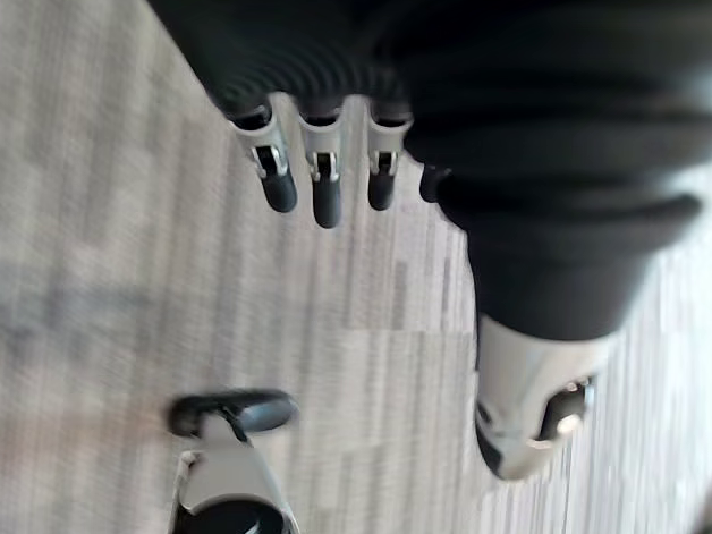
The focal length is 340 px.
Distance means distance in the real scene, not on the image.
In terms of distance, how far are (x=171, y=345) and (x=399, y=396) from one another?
438mm

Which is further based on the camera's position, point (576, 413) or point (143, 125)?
point (143, 125)

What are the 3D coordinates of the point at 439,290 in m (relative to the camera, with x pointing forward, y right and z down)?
(0.759, 0.186, 0.053)

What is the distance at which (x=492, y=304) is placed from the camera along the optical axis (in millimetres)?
74

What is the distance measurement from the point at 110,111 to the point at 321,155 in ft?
1.587

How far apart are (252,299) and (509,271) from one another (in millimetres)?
536

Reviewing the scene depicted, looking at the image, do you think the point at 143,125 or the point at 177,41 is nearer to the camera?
the point at 177,41

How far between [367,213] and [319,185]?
49.5 centimetres

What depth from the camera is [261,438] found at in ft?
1.850

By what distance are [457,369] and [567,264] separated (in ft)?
2.585

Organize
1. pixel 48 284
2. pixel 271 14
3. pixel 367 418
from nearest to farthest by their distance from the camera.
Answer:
pixel 271 14 < pixel 48 284 < pixel 367 418

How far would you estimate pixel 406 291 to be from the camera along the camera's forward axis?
712 mm

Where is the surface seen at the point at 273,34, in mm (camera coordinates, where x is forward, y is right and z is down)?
(66, -15, -43)

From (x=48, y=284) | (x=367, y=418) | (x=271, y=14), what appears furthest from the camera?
(x=367, y=418)

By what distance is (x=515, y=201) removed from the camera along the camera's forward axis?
0.061 m

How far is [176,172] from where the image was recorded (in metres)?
0.520

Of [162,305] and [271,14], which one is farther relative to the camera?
[162,305]

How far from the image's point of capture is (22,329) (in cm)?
43.6

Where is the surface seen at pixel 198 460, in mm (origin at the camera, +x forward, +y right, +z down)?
(363, -166, 205)

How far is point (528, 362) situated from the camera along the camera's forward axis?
7.3cm

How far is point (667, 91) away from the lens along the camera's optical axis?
1.92 inches

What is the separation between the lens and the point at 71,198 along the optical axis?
465mm
